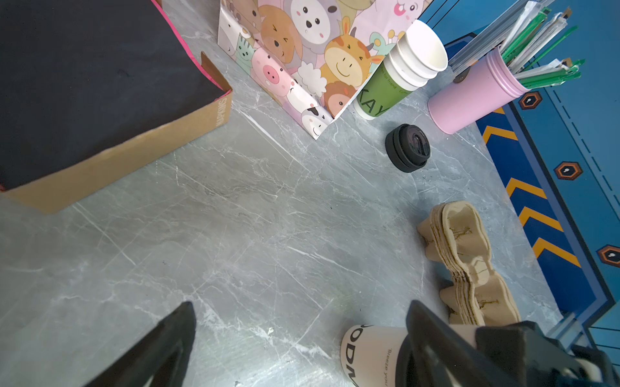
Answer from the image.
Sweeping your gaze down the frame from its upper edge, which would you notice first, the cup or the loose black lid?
the loose black lid

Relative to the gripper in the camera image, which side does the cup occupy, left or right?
right

